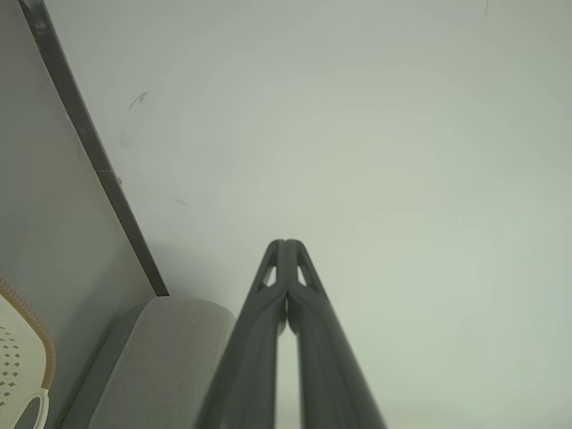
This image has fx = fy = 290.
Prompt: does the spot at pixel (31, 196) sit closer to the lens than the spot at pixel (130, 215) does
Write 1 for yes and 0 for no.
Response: 1

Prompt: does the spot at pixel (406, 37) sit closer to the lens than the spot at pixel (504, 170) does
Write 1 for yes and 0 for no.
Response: 1

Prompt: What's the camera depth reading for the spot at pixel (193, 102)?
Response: 670mm.

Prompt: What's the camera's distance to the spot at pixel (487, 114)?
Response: 631mm.

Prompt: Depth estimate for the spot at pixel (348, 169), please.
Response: 716mm.

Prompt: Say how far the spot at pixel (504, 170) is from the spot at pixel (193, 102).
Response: 714mm.

